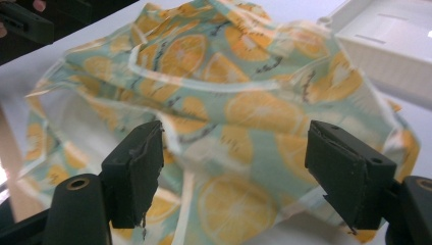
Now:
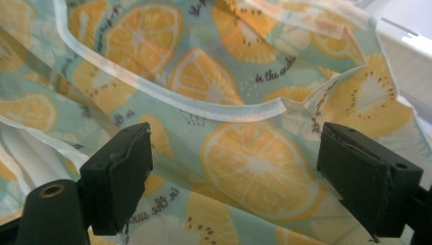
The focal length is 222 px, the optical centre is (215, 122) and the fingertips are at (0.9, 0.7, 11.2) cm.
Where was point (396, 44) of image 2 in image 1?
[360, 46]
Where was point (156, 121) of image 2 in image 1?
[194, 99]
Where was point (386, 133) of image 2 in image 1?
[351, 94]
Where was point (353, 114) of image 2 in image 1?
[328, 88]
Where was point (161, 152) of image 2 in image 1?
[200, 116]
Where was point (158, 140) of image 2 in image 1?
[196, 109]
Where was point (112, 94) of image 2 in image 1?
[166, 90]
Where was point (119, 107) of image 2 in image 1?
[170, 96]
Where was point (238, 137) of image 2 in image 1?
[249, 99]
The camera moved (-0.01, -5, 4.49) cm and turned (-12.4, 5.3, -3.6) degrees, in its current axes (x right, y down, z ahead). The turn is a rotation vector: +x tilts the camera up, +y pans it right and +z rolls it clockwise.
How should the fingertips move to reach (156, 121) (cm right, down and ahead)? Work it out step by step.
Match in image 1: (194, 99)
Lens distortion: small
Corrected for the turn = (194, 99) rotated by (12.4, -5.3, 3.6) degrees = (175, 46)
Shift in y = 46 - 121 = -75 px
Pixels from centre = 46 - 122 = -76 px
Depth = (focal length * move down - pixels from centre * move ahead) / shift = (222 * (-5) - (-76) * 4.49) / (-75) = (-1110 - (-341.24)) / (-75) = -768.76 / (-75) = 10.3 cm
Right of the camera = (x - centre x) * depth / focal length = (156 - 215) * 10.3 / 222 = -2.7 cm
Down from the camera = (y - centre y) * depth / focal length = (121 - 122) * 10.3 / 222 = 0.0 cm
Offset = (right, down, depth) - fingertips = (-2.7, 0.0, 10.3) - (0.9, 0.7, 11.2) = (-3.6, -0.7, -0.9) cm
Between the fingers? maybe
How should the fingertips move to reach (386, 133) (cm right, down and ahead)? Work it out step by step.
Match in image 1: (351, 94)
Lens distortion: small
Corrected for the turn = (351, 94) rotated by (12.4, -5.3, 3.6) degrees = (333, 54)
Shift in y = 54 - 133 = -79 px
Pixels from centre = 54 - 122 = -68 px
Depth = (focal length * move down - pixels from centre * move ahead) / shift = (222 * (-5) - (-68) * 4.49) / (-79) = (-1110 - (-305.32)) / (-79) = -804.68 / (-79) = 10.2 cm
Right of the camera = (x - centre x) * depth / focal length = (386 - 215) * 10.2 / 222 = 7.9 cm
Down from the camera = (y - centre y) * depth / focal length = (133 - 122) * 10.2 / 222 = 0.5 cm
Offset = (right, down, depth) - fingertips = (7.9, 0.5, 10.2) - (0.9, 0.7, 11.2) = (7.0, -0.2, -1.0) cm
Between the fingers? no
